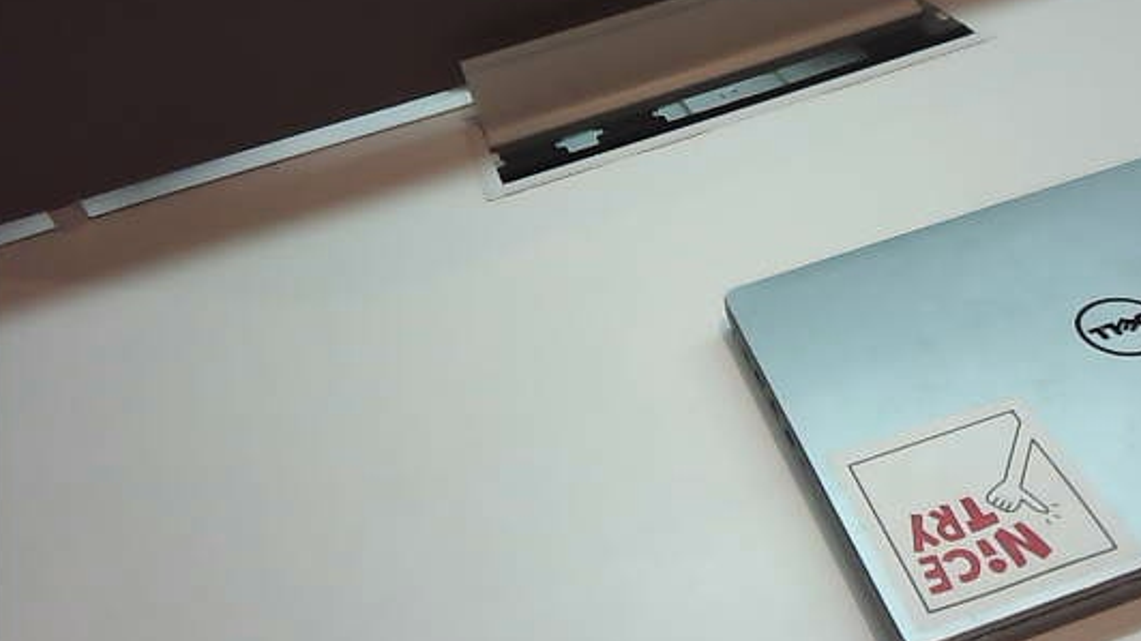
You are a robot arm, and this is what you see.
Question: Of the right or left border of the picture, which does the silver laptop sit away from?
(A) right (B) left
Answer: B

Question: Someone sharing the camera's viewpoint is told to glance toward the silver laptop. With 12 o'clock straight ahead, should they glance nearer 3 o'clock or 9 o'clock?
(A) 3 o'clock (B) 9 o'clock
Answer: A

